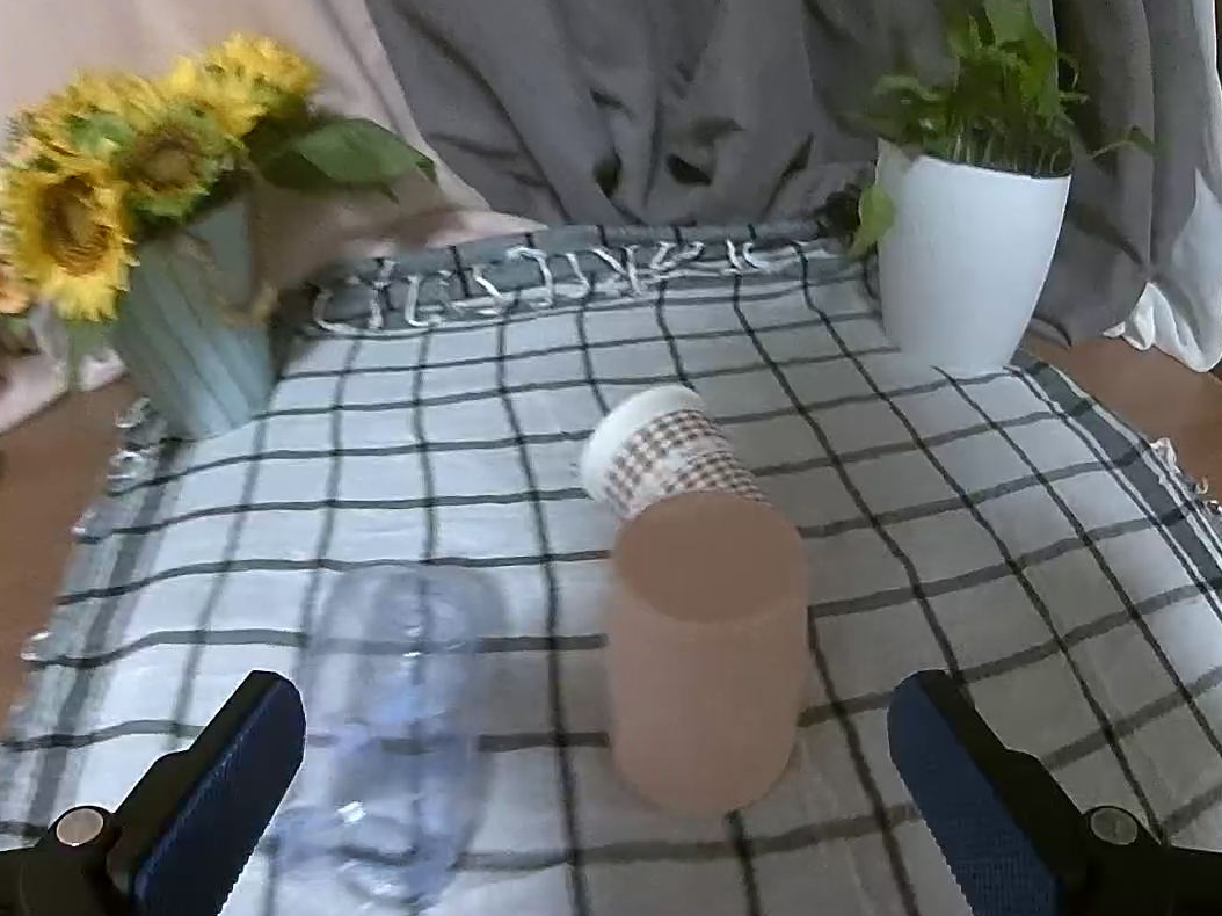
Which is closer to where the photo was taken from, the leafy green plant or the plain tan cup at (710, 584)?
the plain tan cup

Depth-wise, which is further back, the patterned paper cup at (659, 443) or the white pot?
the white pot

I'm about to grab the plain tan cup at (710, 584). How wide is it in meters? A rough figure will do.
approx. 0.06 m

